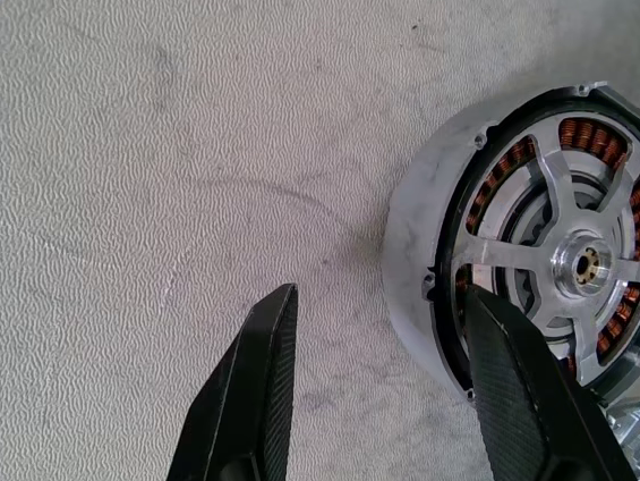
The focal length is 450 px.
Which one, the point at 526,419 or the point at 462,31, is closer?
the point at 526,419

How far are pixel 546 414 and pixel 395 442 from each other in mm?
81

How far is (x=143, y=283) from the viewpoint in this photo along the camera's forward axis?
0.348 ft

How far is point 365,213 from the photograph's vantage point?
0.122 metres

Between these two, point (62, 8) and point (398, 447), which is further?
point (398, 447)

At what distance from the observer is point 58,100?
9.4cm

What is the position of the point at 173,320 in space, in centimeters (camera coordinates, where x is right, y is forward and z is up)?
(-3.5, 11.0, -1.9)

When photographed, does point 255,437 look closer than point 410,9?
Yes

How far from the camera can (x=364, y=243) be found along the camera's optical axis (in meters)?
0.123

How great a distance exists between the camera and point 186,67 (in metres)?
0.102

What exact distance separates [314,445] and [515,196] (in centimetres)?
8.5

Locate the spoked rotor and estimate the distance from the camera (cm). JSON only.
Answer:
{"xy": [582, 259], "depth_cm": 11.4}

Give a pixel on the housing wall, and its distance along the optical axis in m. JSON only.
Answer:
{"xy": [416, 247], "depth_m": 0.103}

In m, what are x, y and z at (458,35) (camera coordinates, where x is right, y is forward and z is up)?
(0.039, 0.124, 0.058)

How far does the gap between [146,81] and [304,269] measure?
0.191 feet

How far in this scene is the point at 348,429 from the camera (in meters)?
0.129

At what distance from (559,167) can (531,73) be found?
4.4 centimetres

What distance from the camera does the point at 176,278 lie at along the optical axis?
0.108 metres

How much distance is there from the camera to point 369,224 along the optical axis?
123mm
